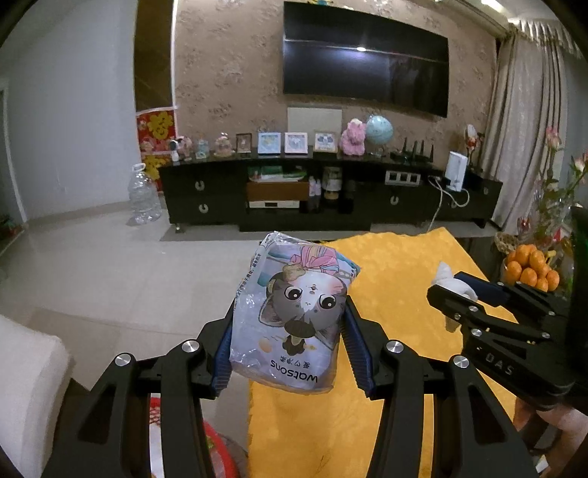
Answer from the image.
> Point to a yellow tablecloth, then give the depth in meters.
(396, 273), 0.48 metres
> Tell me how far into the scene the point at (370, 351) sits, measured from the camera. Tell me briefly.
Depth: 0.07 metres.
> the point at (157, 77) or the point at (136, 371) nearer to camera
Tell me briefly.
Should be the point at (136, 371).
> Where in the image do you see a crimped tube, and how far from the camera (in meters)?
I can't tell, because I don't see any crimped tube.
